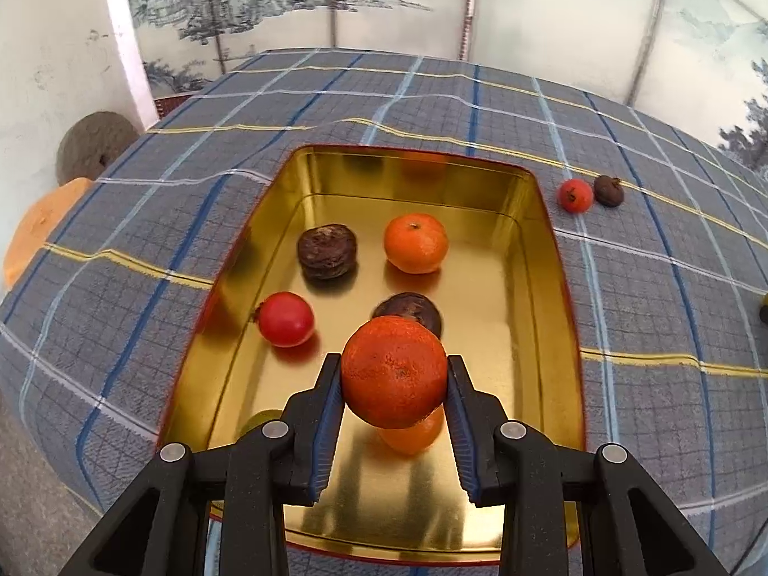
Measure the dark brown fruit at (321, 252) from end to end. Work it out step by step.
Actual size ~ 3.8 cm
Edge pixels: (298, 258), (356, 245)
Size in pixels = sqrt((356 - 298)**2 + (258 - 245)**2) = 59 px
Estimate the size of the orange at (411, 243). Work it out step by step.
Actual size ~ 4.0 cm
Edge pixels: (384, 243), (448, 243)
Size in pixels = 448 - 384 = 64 px
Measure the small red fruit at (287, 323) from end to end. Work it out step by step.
Actual size ~ 3.0 cm
Edge pixels: (269, 296), (301, 343)
Size in pixels = sqrt((301 - 269)**2 + (343 - 296)**2) = 57 px
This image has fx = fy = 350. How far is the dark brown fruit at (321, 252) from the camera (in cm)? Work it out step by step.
Depth = focal length * actual size / size in pixels = 350 * 3.8 / 59 = 22.5 cm
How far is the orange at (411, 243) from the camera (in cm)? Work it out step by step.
Depth = focal length * actual size / size in pixels = 350 * 4.0 / 64 = 21.9 cm
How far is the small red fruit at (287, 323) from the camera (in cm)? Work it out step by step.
Depth = focal length * actual size / size in pixels = 350 * 3.0 / 57 = 18.4 cm
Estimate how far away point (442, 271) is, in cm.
23.3
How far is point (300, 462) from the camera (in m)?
0.065
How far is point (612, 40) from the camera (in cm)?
61.8
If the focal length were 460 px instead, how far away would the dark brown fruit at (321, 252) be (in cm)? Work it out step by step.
Depth = focal length * actual size / size in pixels = 460 * 3.8 / 59 = 29.6 cm
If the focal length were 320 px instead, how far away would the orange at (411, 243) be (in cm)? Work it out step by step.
Depth = focal length * actual size / size in pixels = 320 * 4.0 / 64 = 20.0 cm
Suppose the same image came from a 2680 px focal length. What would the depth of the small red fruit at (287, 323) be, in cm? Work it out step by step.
Depth = focal length * actual size / size in pixels = 2680 * 3.0 / 57 = 141.1 cm
